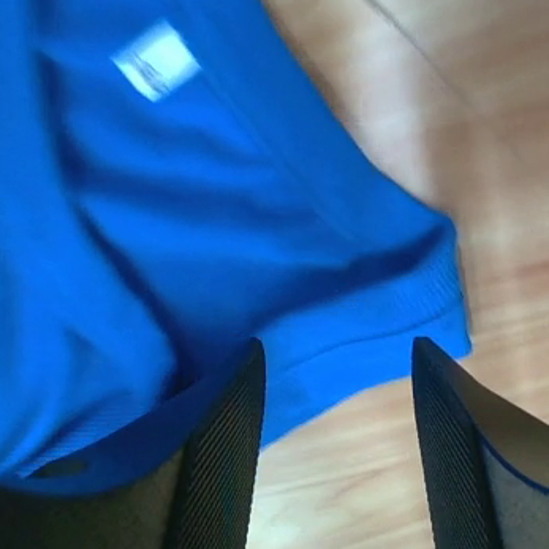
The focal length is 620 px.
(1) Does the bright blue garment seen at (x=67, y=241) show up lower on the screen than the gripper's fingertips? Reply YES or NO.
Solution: NO
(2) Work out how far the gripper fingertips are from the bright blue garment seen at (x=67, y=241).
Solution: 3.5 inches
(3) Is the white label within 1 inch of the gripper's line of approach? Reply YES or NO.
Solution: NO
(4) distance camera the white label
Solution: 6.1 inches
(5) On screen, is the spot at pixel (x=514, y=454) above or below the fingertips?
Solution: below
